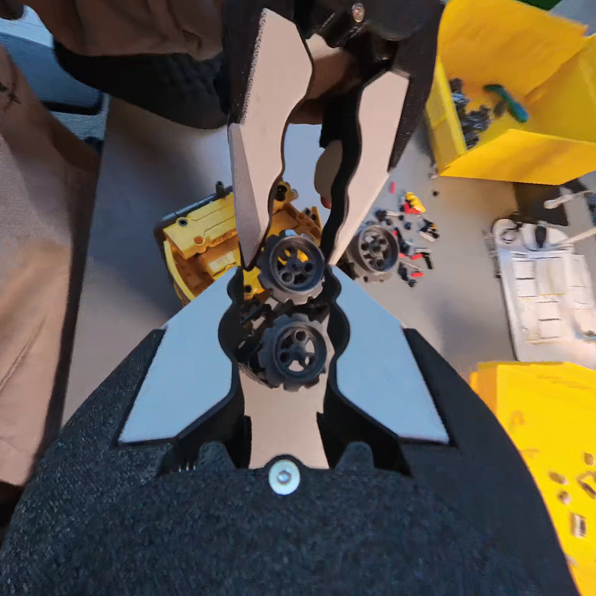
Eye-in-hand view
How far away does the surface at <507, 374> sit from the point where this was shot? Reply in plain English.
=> Approximately 33.3cm.
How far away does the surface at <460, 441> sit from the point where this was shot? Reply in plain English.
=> Approximately 6.3cm.
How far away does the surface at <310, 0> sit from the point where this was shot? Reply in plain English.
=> Approximately 10.9cm.
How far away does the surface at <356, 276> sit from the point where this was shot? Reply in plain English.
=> Approximately 17.5cm.
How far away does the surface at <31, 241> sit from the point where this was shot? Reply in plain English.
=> Approximately 19.6cm.
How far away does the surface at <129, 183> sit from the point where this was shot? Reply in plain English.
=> Approximately 27.2cm.
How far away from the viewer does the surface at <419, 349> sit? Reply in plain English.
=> Roughly 8.7cm from the viewpoint.
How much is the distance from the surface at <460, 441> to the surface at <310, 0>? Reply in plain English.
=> The distance is about 15.8cm.
